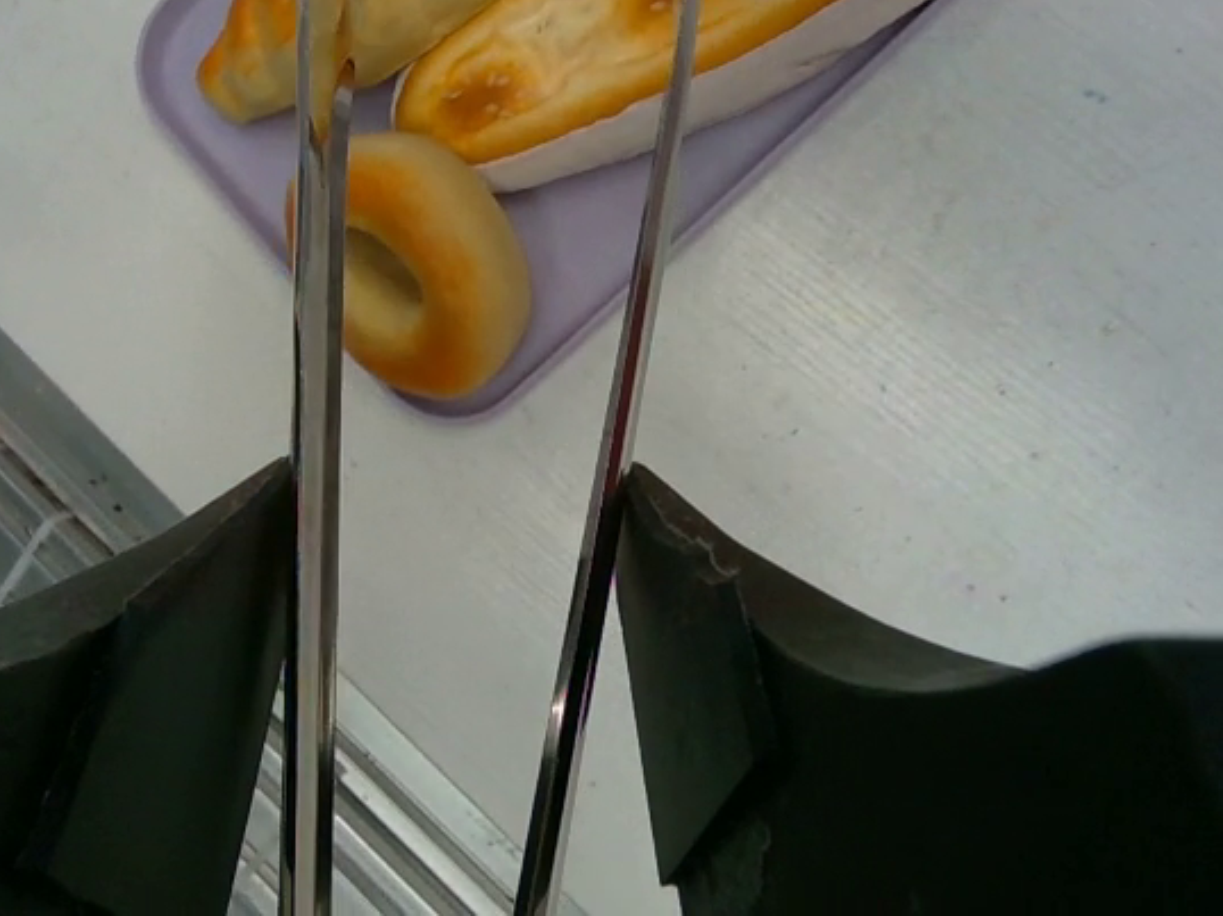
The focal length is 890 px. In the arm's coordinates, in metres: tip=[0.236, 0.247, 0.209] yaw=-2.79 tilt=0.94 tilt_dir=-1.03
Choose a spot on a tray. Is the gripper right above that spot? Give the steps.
Tray: at (578, 221)
Going straight down, the gripper lands at: (609, 445)
Offset right in the image ≈ -0.012 m
Offset up in the image ≈ 0.084 m
Image right, in the arm's axes = (cos(yaw), sin(yaw)) = (cos(-2.79), sin(-2.79)) = (-0.939, -0.344)
Image up, in the arm's axes = (-sin(yaw), cos(yaw)) = (0.344, -0.939)
Move = offset right * image right + offset up * image up = -0.012 * (-0.939, -0.344) + 0.084 * (0.344, -0.939) = (0.040, -0.075) m
New position = tip + move = (0.236, 0.247) + (0.040, -0.075) = (0.276, 0.172) m
Length of the move = sqrt(0.040^2 + (-0.075)^2) = 0.085 m
Lined up (within 0.02 m)? 0.085 >= 0.02, so no
